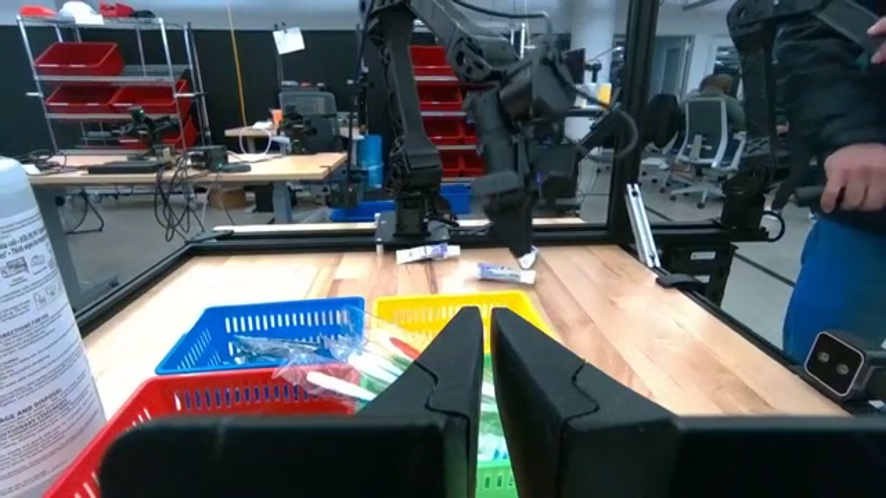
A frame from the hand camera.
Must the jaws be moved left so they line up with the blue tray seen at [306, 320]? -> Yes.
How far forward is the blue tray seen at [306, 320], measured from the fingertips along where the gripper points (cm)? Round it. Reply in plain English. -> Around 28 centimetres forward.
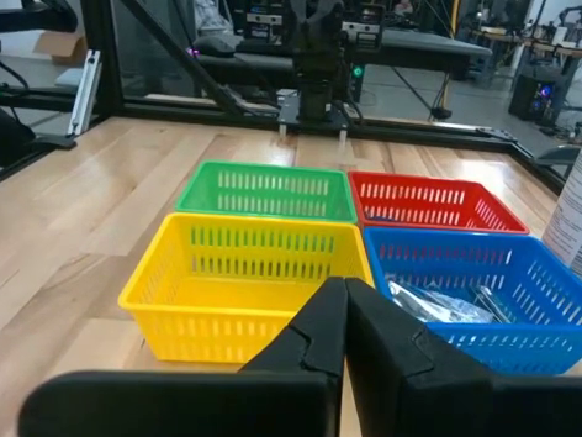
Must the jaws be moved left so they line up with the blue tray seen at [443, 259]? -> No.
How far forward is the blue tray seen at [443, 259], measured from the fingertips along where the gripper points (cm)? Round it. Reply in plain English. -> Around 21 centimetres forward.
